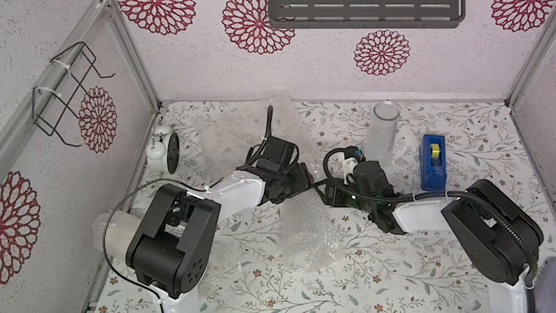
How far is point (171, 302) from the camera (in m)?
0.533
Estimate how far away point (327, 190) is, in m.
0.897
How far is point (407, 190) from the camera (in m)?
1.035
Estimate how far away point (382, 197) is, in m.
0.794
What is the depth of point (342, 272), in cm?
88.6
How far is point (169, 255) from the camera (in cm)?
49.8
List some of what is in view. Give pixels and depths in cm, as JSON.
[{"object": "blue tape dispenser", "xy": [434, 167], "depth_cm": 101.1}]
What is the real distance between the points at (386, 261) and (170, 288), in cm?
54.7
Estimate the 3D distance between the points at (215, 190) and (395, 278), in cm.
51.1
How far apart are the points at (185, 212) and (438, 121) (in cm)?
87.7
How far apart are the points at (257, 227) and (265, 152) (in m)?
0.265
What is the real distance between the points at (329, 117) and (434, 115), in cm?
33.5
